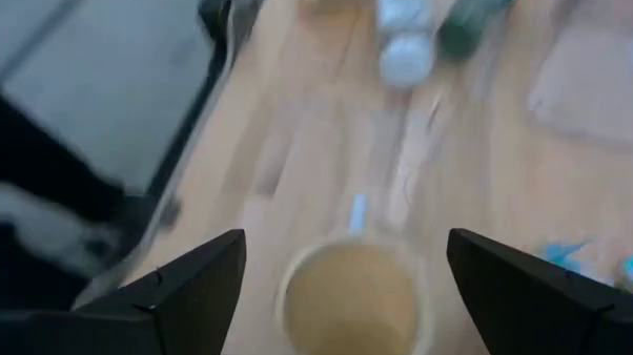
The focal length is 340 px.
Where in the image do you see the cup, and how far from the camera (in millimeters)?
[350,301], 125 millimeters

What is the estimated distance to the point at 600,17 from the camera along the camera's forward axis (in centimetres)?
33.8

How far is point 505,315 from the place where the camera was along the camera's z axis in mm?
79

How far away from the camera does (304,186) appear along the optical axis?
278 mm

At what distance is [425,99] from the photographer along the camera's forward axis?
30.9 centimetres

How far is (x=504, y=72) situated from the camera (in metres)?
0.316

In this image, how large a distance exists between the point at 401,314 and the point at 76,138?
166.8 cm

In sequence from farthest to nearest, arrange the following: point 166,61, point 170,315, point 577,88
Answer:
point 166,61 > point 577,88 > point 170,315

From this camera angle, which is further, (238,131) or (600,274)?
(238,131)

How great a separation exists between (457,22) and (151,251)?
318 mm

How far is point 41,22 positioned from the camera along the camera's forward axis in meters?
1.820

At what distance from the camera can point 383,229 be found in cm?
25.4

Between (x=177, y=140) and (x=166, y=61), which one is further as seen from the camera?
(x=166, y=61)

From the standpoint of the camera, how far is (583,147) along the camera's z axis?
272 millimetres

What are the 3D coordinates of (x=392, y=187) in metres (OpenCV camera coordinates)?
(0.060, 0.008, 0.270)

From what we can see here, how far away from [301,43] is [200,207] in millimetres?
201

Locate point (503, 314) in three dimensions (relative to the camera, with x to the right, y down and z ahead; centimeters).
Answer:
(4.4, 3.2, 7.9)

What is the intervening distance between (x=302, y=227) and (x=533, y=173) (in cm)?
18.6
